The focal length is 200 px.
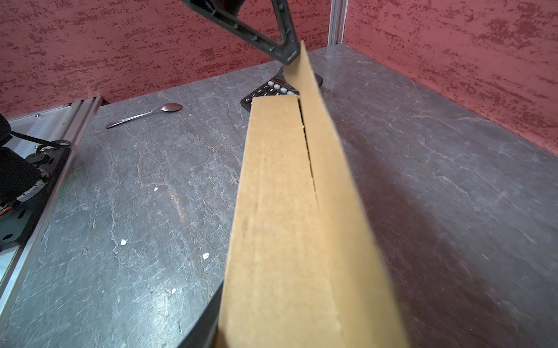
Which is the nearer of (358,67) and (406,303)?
(406,303)

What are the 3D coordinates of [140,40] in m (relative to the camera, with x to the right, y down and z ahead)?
(-0.340, -0.303, 0.493)

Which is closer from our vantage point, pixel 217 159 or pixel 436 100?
pixel 217 159

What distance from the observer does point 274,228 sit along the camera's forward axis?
0.08 meters

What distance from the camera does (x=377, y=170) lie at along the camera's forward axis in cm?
29.0

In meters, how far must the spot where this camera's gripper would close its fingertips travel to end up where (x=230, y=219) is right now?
0.18

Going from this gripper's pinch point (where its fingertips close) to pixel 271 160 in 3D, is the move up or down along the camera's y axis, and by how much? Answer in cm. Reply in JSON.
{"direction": "up", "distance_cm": 5.5}

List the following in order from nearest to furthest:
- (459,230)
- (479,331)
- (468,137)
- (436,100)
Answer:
(479,331) < (459,230) < (468,137) < (436,100)

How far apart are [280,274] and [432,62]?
546 mm

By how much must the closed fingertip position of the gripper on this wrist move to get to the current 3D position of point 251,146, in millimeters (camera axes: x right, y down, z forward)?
(-14, -63, 28)

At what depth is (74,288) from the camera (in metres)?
0.22

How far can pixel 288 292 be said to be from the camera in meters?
0.06

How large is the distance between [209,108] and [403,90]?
0.42 meters

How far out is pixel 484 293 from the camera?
0.611ft

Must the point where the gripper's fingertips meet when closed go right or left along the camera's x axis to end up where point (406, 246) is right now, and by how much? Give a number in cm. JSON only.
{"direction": "right", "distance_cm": 14.8}

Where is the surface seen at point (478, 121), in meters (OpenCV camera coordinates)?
(0.349, -0.076, 0.336)

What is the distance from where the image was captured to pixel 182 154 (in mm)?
353

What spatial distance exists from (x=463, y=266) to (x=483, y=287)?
2.0cm

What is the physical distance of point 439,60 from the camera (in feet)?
1.33

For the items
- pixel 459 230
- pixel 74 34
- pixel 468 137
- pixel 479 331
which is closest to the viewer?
pixel 479 331

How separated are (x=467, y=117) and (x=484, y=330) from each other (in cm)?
32.2

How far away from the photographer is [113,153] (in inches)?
14.59

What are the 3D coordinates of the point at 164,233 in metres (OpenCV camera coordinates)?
(-0.145, 0.079, 0.257)

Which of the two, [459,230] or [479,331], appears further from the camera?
[459,230]

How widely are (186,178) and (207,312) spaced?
0.928 feet

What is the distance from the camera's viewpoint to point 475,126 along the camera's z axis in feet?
1.08

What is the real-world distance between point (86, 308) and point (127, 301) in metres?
0.04
